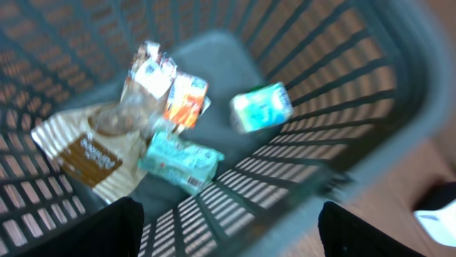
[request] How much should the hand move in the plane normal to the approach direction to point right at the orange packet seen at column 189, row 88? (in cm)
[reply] left 5.8, then down 2.5
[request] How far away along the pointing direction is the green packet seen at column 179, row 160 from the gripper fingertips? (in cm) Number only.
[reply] 21.8
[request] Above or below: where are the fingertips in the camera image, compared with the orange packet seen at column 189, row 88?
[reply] below
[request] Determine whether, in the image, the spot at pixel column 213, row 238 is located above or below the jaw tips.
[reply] below
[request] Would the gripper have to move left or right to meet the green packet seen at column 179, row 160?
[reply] left
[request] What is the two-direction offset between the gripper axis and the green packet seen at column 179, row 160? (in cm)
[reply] left 7.3, then down 12.2
